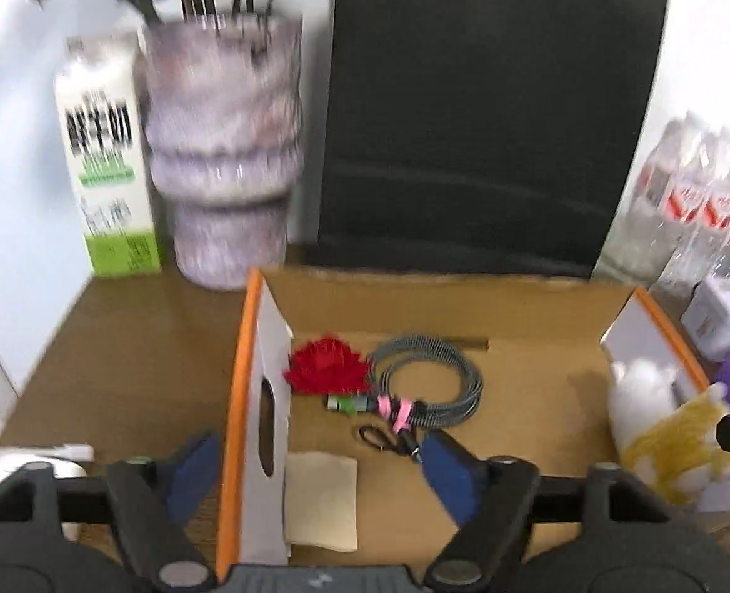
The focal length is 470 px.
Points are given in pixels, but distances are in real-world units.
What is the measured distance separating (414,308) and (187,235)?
201mm

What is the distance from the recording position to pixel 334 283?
0.334 m

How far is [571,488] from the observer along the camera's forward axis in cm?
9.0

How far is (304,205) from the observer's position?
45.1 centimetres

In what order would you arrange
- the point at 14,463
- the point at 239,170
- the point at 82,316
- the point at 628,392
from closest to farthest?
the point at 14,463 < the point at 628,392 < the point at 239,170 < the point at 82,316

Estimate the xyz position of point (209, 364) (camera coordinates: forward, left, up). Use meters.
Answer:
(0.337, 0.117, -0.051)

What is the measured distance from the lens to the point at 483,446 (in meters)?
0.302

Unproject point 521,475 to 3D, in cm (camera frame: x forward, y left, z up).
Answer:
(9.2, -3.5, -3.8)

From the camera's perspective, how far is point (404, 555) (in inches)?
9.13

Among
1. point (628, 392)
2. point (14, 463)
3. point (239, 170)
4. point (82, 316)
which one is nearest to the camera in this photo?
point (14, 463)

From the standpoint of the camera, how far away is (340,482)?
0.262 meters

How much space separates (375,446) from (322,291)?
0.383ft

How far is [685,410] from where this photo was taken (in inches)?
8.76

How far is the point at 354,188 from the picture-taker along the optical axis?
1.167ft

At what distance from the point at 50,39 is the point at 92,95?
0.501ft

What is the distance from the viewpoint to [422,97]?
0.315 m

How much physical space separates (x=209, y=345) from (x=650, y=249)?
0.456 m

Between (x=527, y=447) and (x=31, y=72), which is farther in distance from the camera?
(x=31, y=72)

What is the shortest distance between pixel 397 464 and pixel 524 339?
0.171m

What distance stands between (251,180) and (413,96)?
0.444 feet

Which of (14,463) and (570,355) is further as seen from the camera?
(570,355)

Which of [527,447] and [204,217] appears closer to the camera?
[527,447]

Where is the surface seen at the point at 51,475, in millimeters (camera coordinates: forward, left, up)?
(77, 66, -37)
